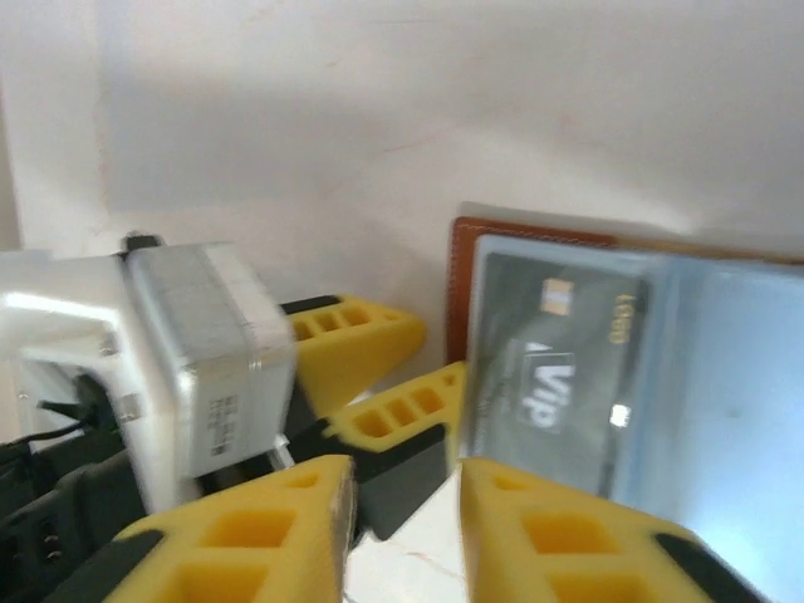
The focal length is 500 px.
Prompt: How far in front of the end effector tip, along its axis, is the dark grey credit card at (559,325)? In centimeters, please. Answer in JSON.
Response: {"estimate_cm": 7.1}

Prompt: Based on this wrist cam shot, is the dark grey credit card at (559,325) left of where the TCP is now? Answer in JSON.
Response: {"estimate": false}

